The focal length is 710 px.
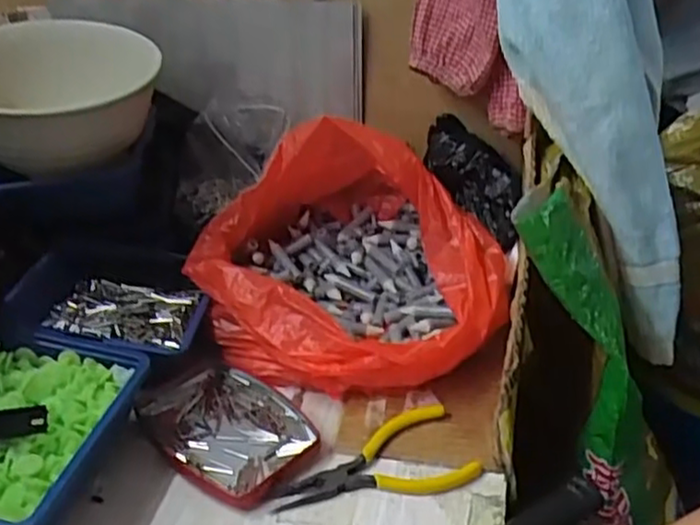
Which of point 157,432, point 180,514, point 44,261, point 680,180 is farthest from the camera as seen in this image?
point 680,180

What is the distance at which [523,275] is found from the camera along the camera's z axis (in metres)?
0.47

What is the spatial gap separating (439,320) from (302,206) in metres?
0.18

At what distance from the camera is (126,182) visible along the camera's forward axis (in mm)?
571

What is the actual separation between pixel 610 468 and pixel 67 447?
0.35m

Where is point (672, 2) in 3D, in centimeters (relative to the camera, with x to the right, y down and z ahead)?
(43.6, -35.2, 96.5)

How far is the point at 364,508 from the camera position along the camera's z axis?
415 millimetres

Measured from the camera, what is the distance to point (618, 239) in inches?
18.37

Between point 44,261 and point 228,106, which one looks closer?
point 44,261

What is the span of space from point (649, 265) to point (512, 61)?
0.535 feet

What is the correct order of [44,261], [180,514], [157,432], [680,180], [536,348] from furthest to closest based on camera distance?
[536,348] → [680,180] → [44,261] → [157,432] → [180,514]

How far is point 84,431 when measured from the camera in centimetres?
41.9

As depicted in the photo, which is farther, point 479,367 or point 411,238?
point 411,238

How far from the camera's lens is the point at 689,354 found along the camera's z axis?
0.59 m

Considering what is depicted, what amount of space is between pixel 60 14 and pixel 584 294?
518 mm

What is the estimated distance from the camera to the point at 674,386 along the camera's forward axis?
0.62 m

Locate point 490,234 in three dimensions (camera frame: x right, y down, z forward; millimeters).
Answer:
(112, -22, 567)

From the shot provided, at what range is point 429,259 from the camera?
56.7cm

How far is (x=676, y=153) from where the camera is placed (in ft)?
2.29

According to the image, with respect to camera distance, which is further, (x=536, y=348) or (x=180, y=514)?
(x=536, y=348)

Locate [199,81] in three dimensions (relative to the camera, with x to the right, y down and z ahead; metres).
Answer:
(-0.139, -0.167, 0.657)

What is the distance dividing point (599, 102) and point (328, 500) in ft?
0.97

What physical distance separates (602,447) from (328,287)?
0.24 m
